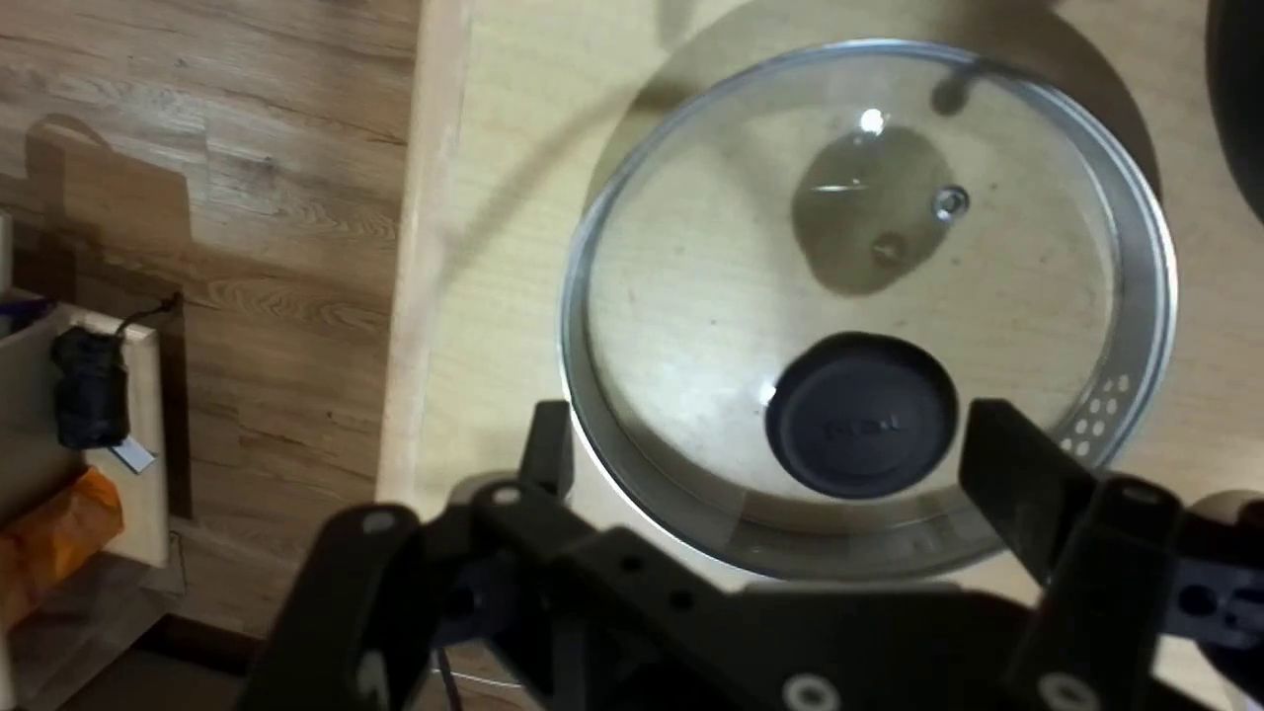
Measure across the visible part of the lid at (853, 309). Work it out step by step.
True span ≈ 19.9 cm
Edges: (597, 200), (1078, 406)
Span in the image = sqrt((1078 - 597)^2 + (406 - 200)^2) = 523 px
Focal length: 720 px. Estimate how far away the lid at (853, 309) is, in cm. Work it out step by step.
Depth = focal length * true span / span in the image = 720 * 19.9 / 523 = 27.4 cm
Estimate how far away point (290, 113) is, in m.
1.09
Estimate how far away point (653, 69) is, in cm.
25.2
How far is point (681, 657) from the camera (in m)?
0.08
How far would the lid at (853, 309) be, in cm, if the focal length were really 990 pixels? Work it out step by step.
Depth = focal length * true span / span in the image = 990 * 19.9 / 523 = 37.7 cm
